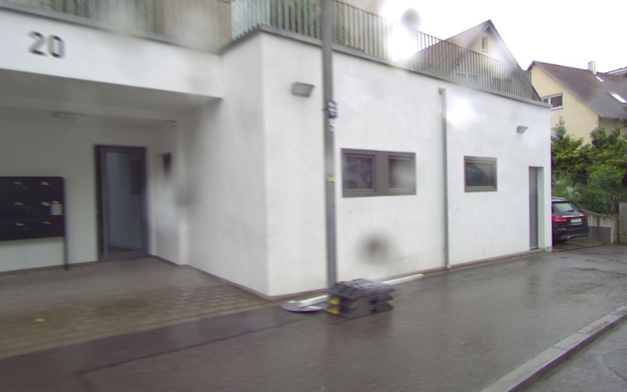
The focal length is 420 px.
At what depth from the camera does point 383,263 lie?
277 inches

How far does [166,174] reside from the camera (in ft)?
26.3

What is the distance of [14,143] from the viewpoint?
6617 millimetres

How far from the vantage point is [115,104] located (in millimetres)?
6370

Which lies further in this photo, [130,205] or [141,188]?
[130,205]

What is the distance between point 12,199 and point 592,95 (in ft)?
120

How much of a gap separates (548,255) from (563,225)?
156 cm

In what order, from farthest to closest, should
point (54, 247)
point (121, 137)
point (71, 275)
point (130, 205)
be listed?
point (130, 205) → point (121, 137) → point (54, 247) → point (71, 275)

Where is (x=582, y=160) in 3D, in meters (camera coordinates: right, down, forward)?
(12.24, -1.57, 20.09)

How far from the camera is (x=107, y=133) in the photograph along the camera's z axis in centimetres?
762

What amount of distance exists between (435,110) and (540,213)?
18.1ft

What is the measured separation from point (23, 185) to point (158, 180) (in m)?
2.23

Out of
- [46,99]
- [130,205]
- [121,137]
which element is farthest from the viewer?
[130,205]

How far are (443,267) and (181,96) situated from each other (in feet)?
18.4

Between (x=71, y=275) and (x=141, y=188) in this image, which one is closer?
(x=71, y=275)

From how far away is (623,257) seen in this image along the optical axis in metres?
10.8

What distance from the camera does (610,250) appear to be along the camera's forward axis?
11.7 meters

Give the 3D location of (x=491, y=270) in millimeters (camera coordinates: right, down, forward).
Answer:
(3778, 1531, 9234)

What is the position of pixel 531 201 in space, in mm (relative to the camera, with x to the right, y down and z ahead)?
(5682, 137, 11394)

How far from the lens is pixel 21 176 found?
6.66 meters

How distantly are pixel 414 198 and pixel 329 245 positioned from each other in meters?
2.25

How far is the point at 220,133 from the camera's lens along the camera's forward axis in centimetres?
633

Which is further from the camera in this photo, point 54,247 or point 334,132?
point 54,247
